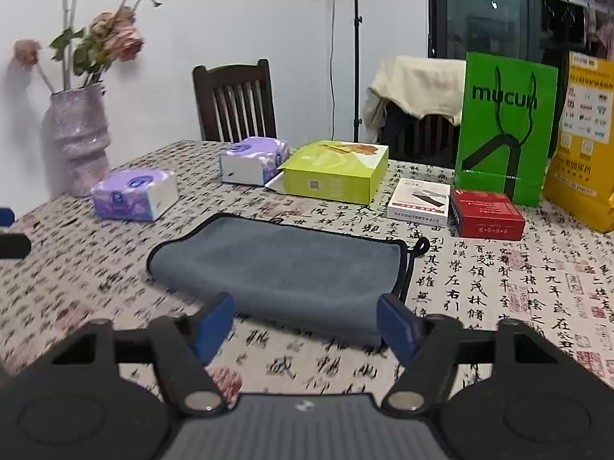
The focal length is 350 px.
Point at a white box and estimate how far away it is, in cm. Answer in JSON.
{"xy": [422, 202], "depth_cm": 53.8}
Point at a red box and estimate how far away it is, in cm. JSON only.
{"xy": [487, 215], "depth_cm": 46.9}
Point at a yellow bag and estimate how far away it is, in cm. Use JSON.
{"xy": [593, 175], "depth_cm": 46.0}
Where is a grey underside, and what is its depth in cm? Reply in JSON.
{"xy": [322, 282], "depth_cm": 35.7}
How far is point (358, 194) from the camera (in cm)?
58.0
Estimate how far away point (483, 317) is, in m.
0.330
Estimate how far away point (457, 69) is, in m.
1.260
